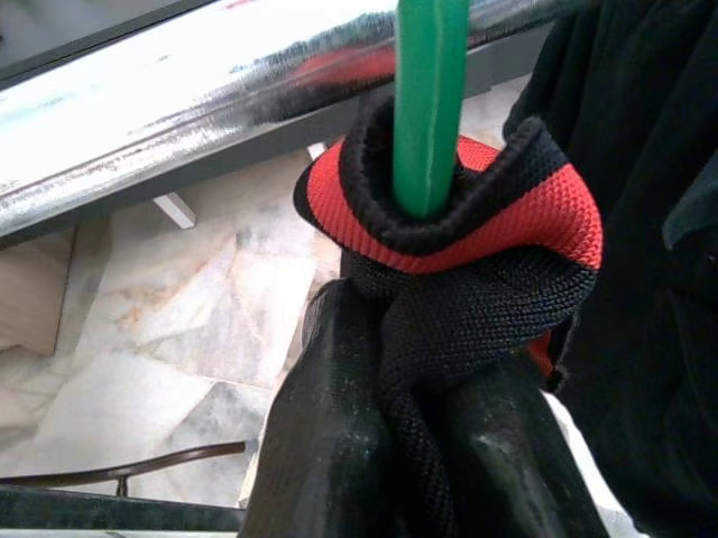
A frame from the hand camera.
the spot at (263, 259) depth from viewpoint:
1.034 meters
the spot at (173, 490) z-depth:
0.828 meters
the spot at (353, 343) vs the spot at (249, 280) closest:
the spot at (353, 343)
